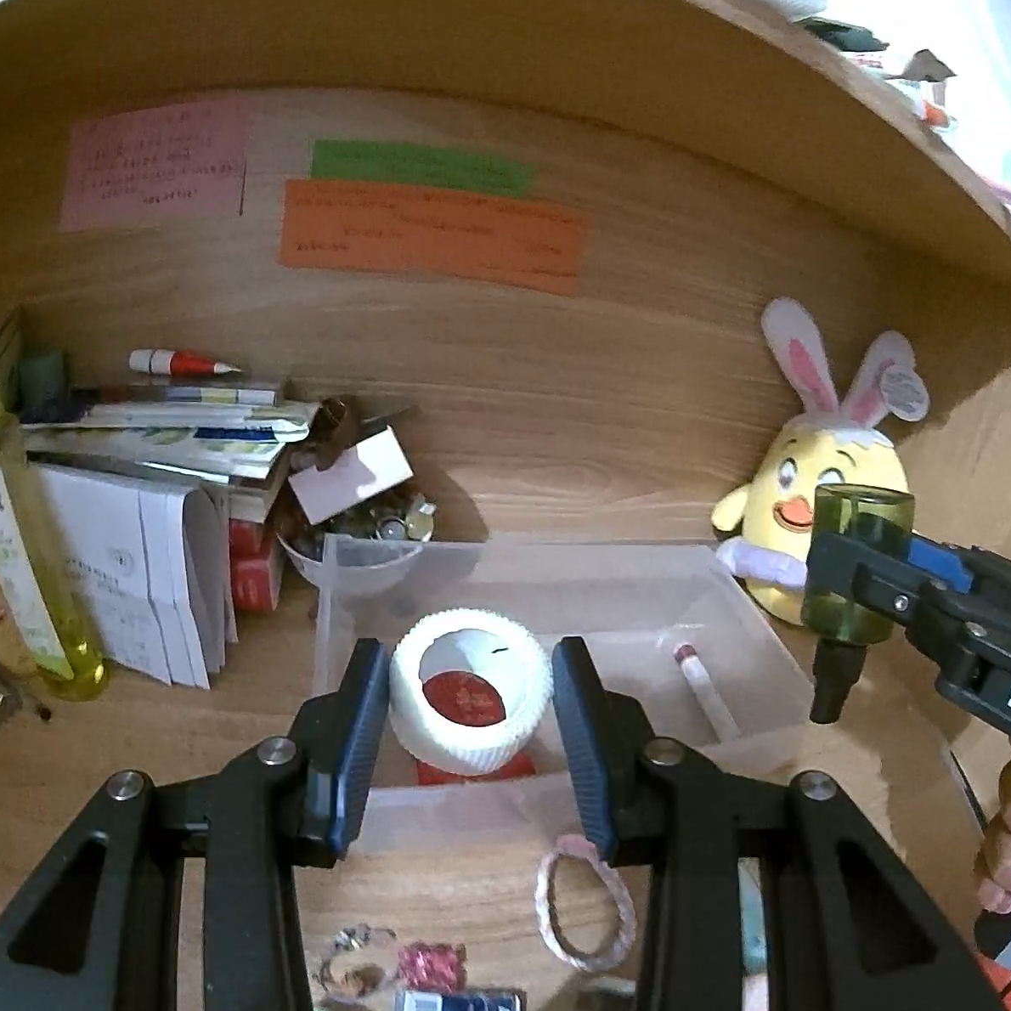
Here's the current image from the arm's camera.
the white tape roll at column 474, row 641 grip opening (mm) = 37
